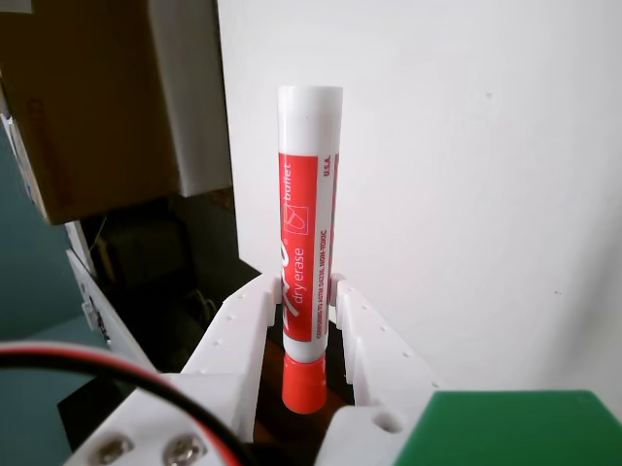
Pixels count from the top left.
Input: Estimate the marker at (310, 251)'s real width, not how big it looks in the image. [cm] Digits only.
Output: 2.1
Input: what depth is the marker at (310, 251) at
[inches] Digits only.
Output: 5.2
